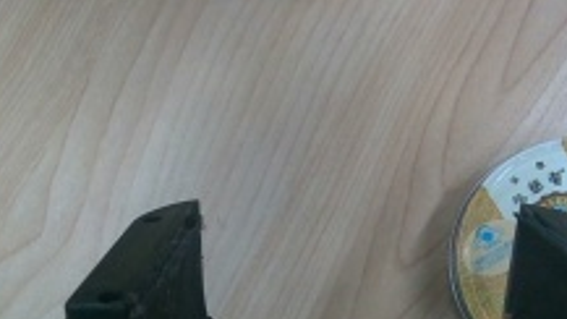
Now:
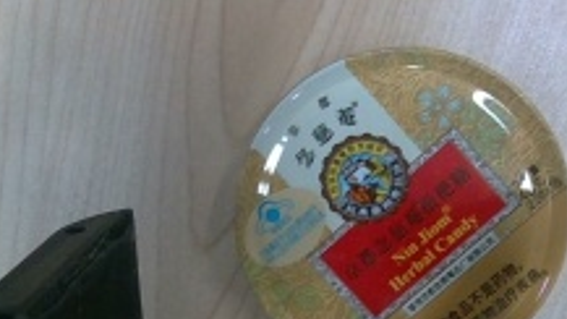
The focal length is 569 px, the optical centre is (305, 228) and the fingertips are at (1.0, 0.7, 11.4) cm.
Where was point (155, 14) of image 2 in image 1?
[407, 93]
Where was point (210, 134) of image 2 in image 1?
[428, 181]
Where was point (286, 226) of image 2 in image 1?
[496, 246]
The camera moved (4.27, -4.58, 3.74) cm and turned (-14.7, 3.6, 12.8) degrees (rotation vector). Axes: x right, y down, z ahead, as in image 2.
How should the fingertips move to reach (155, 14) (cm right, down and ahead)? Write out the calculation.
In image 1: (407, 93)
Lens distortion: small
With the camera's turn undone = (407, 93) rotated by (14.7, -3.6, -12.8) degrees = (327, -90)
Shift in x = 327 - 155 = 172 px
Pixels from centre = 327 - 305 = 22 px
Depth = (focal length * move right - pixels from centre * move ahead) / shift = (569 * 4.27 - 22 * 3.74) / 172 = (2429.63 - 82.28) / 172 = 2347.35 / 172 = 13.6 cm
Right of the camera = (x - centre x) * depth / focal length = (155 - 305) * 13.6 / 569 = -3.6 cm
Down from the camera = (y - centre y) * depth / focal length = (14 - 228) * 13.6 / 569 = -5.1 cm
Offset = (right, down, depth) - fingertips = (-3.6, -5.1, 13.6) - (1.0, 0.7, 11.4) = (-4.6, -5.8, 2.2) cm
Would the fingertips close on that exact spot? no
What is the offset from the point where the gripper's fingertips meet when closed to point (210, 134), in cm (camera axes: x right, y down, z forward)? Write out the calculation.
In image 1: (428, 181)
Lens distortion: small
With the camera's turn undone = (428, 181) rotated by (14.7, -3.6, -12.8) degrees = (367, 6)
Shift in x = 367 - 210 = 157 px
Pixels from centre = 367 - 305 = 62 px
Depth = (focal length * move right - pixels from centre * move ahead) / shift = (569 * 4.27 - 62 * 3.74) / 157 = (2429.63 - 231.88) / 157 = 2197.75 / 157 = 14.0 cm
Right of the camera = (x - centre x) * depth / focal length = (210 - 305) * 14.0 / 569 = -2.3 cm
Down from the camera = (y - centre y) * depth / focal length = (134 - 228) * 14.0 / 569 = -2.3 cm
Offset = (right, down, depth) - fingertips = (-2.3, -2.3, 14.0) - (1.0, 0.7, 11.4) = (-3.3, -3.0, 2.6) cm
Would the fingertips close on that exact spot? no
